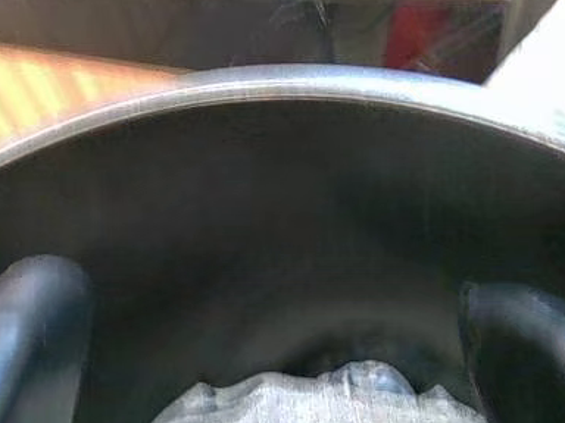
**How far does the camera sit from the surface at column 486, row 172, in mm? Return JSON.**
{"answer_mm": 161}

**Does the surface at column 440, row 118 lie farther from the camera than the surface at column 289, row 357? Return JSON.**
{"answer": false}

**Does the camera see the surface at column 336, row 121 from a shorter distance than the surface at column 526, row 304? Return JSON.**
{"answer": false}

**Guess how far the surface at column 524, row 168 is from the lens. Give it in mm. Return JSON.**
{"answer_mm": 152}

